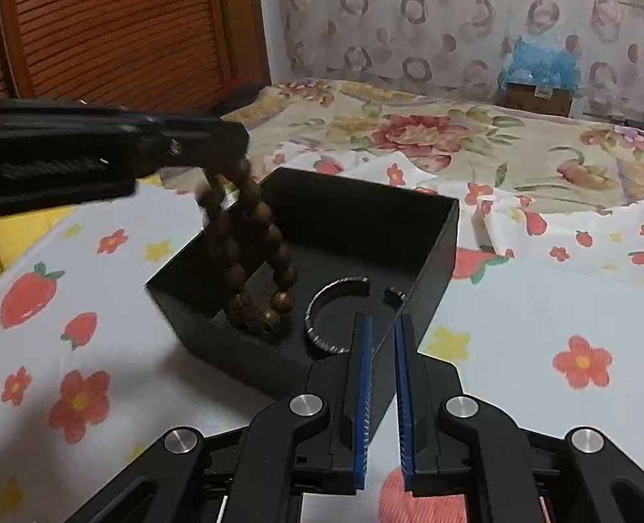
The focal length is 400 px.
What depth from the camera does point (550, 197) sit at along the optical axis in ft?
2.501

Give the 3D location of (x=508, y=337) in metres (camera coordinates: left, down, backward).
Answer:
(-0.103, 0.044, -0.206)

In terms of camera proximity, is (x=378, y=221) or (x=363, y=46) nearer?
(x=378, y=221)

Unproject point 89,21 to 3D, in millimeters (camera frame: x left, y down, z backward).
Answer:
(600, -558, -738)

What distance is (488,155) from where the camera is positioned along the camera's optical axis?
0.930 metres

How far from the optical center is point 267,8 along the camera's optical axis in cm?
196.0

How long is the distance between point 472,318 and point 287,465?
18.0 cm

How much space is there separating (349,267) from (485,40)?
1845mm

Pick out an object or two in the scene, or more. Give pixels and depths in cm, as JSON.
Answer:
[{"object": "strawberry sheet", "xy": [613, 363], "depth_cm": 17.4}]

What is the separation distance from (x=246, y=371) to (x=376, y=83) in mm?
2088

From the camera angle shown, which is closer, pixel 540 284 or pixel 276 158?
pixel 540 284

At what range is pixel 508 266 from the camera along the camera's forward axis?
24.5 centimetres

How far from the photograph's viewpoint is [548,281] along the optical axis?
0.749 ft

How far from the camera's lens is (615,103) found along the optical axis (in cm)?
140.9

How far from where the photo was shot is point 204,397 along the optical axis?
21.2cm

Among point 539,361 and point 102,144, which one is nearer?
point 102,144

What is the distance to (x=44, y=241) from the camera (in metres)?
0.374

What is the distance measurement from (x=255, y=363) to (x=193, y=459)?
11.1cm
